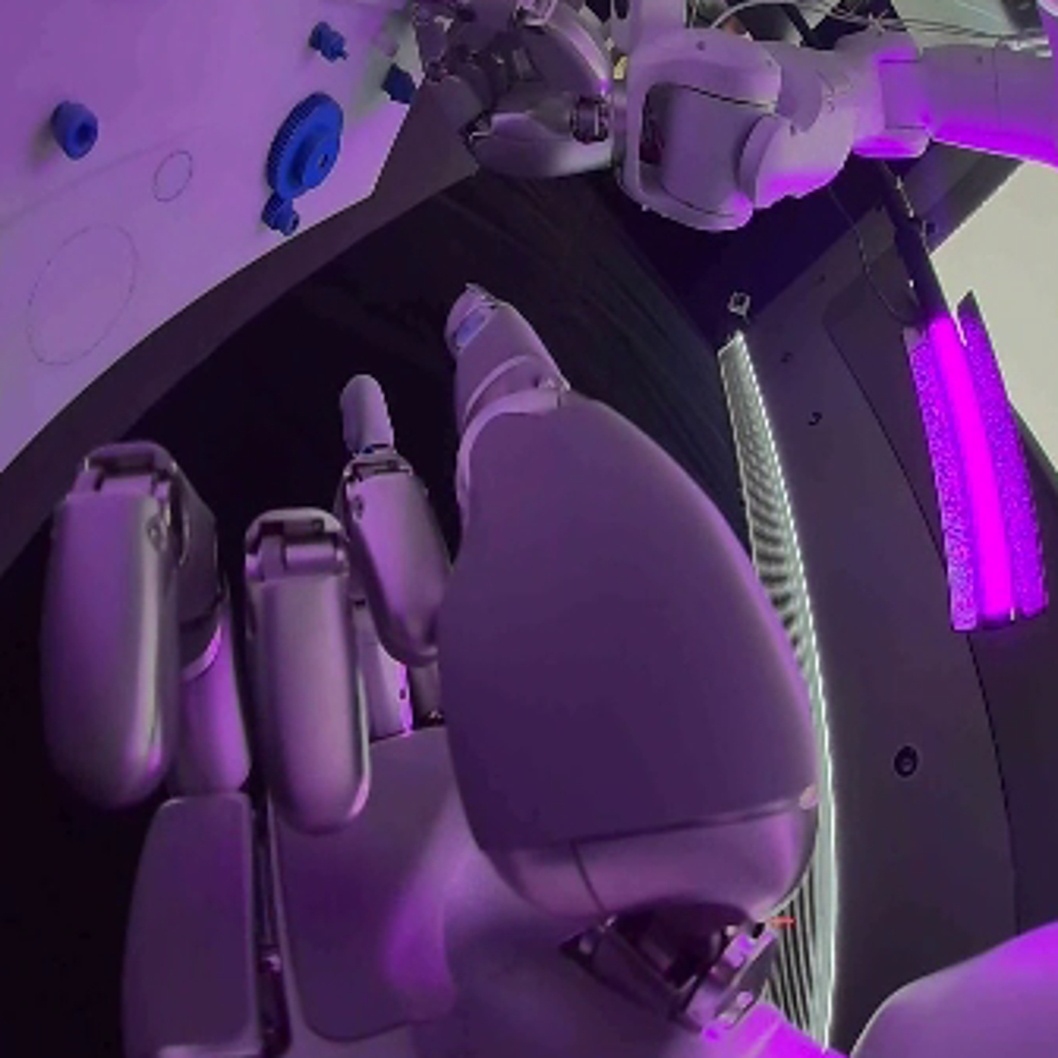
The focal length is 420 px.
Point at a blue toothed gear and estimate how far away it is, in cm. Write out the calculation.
Position in the image: (307, 143)
Opposite edges: (267, 224), (331, 97)
Size in the image = √((331 - 267)² + (224 - 97)²) = 142 px
Real size ≈ 7.8 cm
Depth = focal length · real size / size in the image = 420 · 7.8 / 142 = 23.1 cm
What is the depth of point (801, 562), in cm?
141.0
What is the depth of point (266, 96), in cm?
17.4
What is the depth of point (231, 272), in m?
0.25
